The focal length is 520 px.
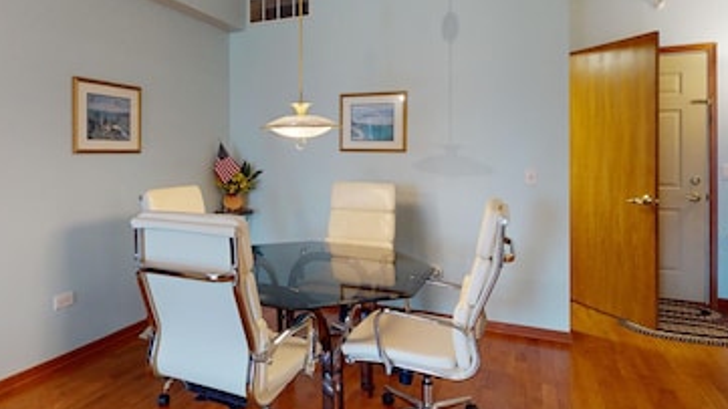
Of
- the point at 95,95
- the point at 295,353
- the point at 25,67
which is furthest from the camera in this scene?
the point at 95,95

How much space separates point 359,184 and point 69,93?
6.51 feet

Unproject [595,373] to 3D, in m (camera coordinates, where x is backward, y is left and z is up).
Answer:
(-3.36, -1.36, -1.02)

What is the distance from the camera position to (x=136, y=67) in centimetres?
363

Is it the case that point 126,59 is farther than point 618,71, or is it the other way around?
point 618,71

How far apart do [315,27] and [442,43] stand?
112 centimetres

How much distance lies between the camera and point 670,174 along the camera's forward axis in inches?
199

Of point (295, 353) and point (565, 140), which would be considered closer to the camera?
point (295, 353)

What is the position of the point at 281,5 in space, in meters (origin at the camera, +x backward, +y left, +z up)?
(-4.59, 0.77, 1.80)

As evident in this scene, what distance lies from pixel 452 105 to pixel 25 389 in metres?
3.44

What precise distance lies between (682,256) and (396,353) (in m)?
3.94

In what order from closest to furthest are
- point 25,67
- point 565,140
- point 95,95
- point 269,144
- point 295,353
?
point 295,353, point 25,67, point 95,95, point 565,140, point 269,144

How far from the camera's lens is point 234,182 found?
14.6 ft

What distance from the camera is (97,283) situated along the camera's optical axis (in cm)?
333

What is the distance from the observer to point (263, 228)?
4716mm

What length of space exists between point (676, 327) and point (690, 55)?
7.73ft

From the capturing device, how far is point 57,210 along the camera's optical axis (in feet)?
9.90

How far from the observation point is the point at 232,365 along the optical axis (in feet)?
5.83

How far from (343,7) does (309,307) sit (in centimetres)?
311

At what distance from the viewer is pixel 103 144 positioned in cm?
334

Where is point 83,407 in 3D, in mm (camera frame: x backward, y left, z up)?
(-2581, 1482, -1071)

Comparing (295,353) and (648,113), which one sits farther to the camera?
(648,113)

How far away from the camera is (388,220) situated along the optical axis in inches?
138
